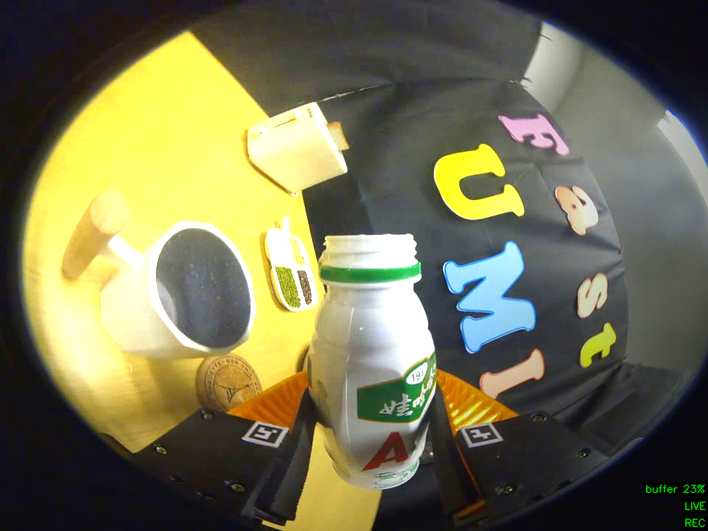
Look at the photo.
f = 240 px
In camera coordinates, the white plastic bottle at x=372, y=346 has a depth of 3.3 in.
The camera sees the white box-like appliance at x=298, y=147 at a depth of 16.1 in.
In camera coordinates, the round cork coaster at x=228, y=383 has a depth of 7.5 in.
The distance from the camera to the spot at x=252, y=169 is 17.9 in.
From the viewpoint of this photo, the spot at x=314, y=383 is 3.8 in away.
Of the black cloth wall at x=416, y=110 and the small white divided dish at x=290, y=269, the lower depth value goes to the small white divided dish.
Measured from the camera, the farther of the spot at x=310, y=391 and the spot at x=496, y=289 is the spot at x=496, y=289.
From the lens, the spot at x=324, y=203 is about 35.0 in away.
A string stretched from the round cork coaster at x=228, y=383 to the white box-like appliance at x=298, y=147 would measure 17.7 in.
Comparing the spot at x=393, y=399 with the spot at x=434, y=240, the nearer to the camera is the spot at x=393, y=399.
